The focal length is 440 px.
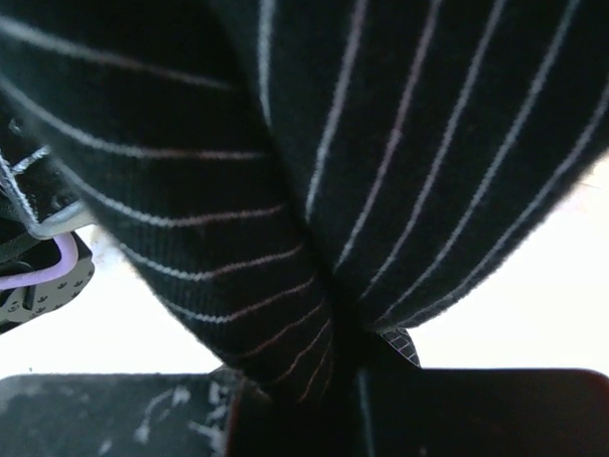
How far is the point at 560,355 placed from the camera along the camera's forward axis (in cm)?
30.4

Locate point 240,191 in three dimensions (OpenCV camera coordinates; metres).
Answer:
(-0.008, -0.004, 0.053)

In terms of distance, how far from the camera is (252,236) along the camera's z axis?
5.6cm

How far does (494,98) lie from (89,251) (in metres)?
0.306

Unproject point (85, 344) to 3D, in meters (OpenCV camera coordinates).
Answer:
(-0.183, 0.098, 0.377)

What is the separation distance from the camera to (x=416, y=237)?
61mm

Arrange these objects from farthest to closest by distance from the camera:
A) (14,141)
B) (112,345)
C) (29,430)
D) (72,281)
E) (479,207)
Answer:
1. (112,345)
2. (72,281)
3. (14,141)
4. (479,207)
5. (29,430)

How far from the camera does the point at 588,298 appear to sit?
304mm

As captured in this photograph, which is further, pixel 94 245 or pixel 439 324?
pixel 94 245

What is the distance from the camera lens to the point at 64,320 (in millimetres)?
383

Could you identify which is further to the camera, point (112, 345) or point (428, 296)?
point (112, 345)

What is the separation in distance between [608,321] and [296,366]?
1.067 ft

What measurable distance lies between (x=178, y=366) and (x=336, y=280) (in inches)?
12.82

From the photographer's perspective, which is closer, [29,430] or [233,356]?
[29,430]

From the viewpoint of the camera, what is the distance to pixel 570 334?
0.304m

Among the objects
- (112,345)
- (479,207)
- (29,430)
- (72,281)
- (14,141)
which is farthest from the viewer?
(112,345)

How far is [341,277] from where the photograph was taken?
0.069 m

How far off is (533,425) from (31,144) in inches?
6.92

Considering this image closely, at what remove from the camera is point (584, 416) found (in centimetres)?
3.1

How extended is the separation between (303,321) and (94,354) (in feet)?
1.198

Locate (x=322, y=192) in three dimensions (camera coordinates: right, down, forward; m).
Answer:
(0.002, -0.005, 0.057)

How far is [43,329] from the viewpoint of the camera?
0.386 meters
